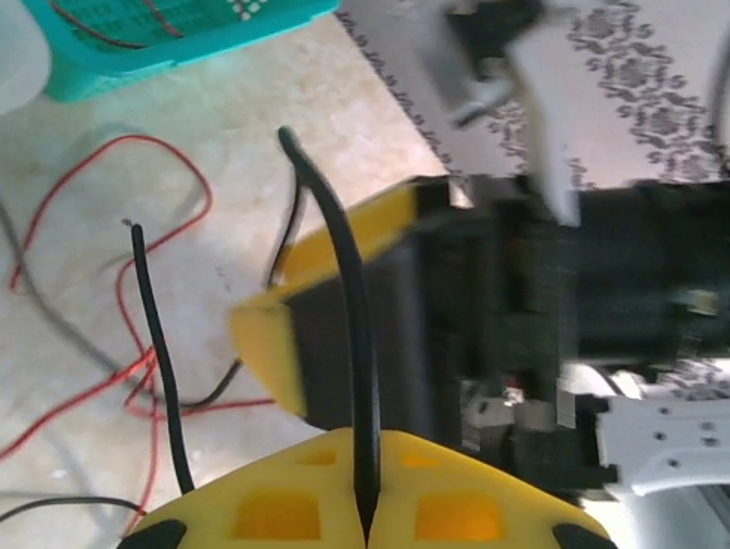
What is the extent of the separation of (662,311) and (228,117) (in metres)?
0.41

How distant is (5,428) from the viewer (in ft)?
1.07

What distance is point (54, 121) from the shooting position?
15.68 inches

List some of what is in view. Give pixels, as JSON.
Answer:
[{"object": "black cable", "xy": [356, 288]}]

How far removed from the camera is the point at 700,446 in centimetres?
38.9

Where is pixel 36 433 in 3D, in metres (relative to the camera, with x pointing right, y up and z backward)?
(-0.188, -0.090, -0.335)

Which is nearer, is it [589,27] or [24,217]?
[24,217]

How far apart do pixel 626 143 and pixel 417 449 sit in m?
0.62

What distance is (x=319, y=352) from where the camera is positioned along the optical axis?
0.16 m

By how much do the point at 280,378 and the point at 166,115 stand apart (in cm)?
35.8

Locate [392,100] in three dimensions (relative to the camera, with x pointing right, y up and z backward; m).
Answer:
(0.031, 0.196, -0.652)

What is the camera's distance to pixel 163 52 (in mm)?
344

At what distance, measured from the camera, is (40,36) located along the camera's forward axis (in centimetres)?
29.8

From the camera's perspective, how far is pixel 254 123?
513 mm

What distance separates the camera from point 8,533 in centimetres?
31.3

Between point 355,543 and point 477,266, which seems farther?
point 477,266

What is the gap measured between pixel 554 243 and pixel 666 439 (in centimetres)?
31.8

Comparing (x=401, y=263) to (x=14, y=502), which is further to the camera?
(x=14, y=502)
